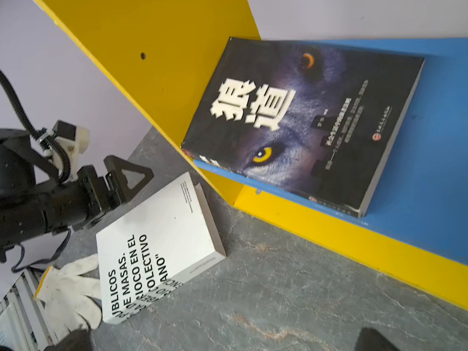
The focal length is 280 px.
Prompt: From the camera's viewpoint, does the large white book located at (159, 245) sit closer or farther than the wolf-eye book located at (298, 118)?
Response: farther

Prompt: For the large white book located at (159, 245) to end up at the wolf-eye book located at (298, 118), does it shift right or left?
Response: right

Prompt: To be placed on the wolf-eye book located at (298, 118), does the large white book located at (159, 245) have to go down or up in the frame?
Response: up

